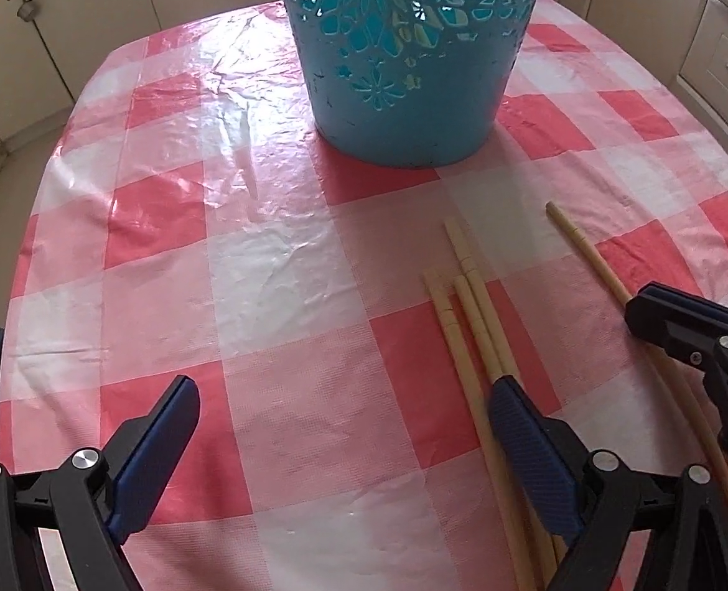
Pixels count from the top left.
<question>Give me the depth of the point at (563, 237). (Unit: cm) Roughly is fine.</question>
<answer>16 centimetres</answer>
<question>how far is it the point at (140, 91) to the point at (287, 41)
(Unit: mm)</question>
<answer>119 millimetres</answer>
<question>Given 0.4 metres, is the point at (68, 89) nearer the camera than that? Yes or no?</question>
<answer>no</answer>
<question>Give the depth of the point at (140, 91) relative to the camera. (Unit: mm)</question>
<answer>219 millimetres</answer>
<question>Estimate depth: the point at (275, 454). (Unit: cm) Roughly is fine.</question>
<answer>12 centimetres</answer>
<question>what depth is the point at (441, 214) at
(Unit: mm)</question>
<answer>163 millimetres</answer>
